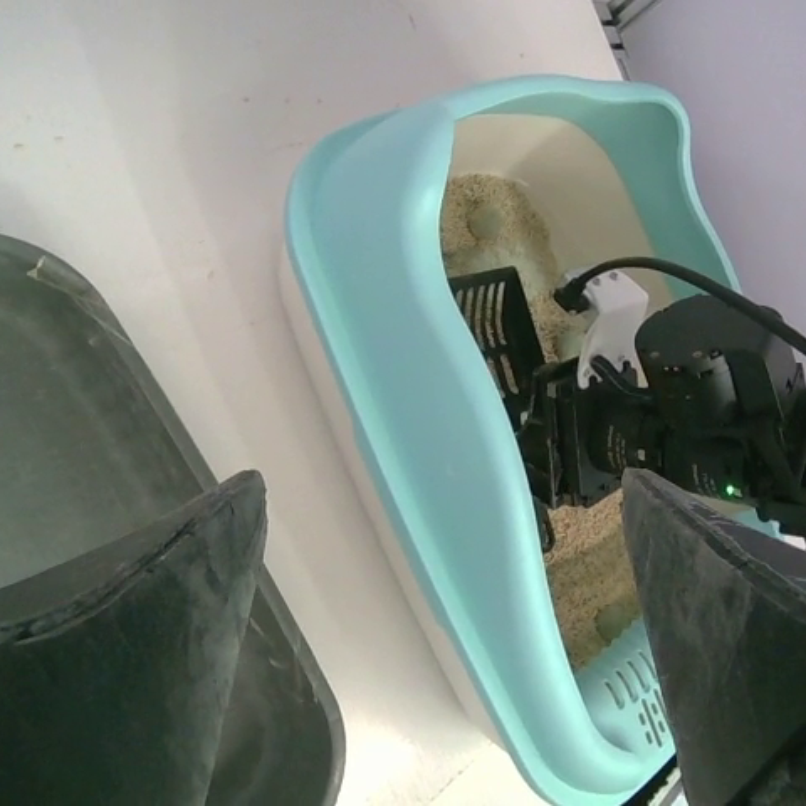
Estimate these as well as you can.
**How much do the fingers need to go left or right to get in line with the grey tray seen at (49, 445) (centimetres)?**
Around 21.2 cm left.

**How far is the grey tray in front of your fingers, counting only the gripper's forward direction (centimetres)?**
The grey tray: 12.5 cm.

